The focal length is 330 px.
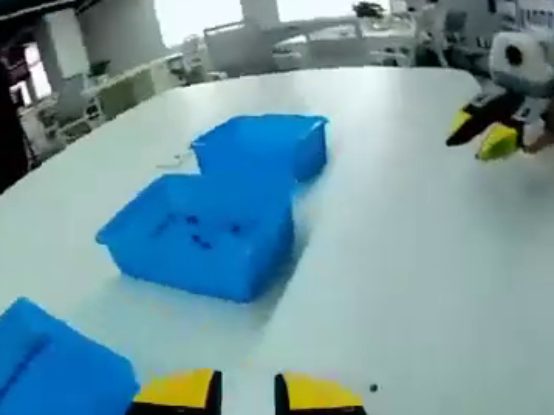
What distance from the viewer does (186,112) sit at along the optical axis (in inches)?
33.34

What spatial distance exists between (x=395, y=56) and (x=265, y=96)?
155.7cm

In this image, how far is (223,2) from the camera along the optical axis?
4.224 m

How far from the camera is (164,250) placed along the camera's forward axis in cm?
24.9

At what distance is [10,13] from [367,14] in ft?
15.975

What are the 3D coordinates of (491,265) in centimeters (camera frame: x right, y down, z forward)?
(18.9, 4.7, 23.7)

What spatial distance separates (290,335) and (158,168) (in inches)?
16.32

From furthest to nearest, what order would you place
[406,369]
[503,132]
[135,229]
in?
[135,229], [503,132], [406,369]

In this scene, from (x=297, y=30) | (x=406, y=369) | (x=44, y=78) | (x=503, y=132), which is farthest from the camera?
(x=44, y=78)

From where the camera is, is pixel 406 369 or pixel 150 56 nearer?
pixel 406 369

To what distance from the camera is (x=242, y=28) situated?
209.5 centimetres

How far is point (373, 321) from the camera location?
220 mm

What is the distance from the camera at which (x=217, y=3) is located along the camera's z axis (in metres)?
4.249

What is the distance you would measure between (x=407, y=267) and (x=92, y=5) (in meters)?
6.636

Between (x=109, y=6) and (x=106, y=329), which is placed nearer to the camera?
(x=106, y=329)

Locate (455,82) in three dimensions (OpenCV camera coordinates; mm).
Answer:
(485, -333, 733)

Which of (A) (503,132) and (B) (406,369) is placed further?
(A) (503,132)

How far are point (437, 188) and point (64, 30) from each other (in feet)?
21.463

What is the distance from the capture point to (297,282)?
0.266m

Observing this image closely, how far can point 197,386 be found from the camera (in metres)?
0.089

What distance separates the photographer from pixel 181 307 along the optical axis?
0.855ft

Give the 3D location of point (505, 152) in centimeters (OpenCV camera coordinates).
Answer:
(20.9, -5.2, 24.1)

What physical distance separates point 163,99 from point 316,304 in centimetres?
108.2
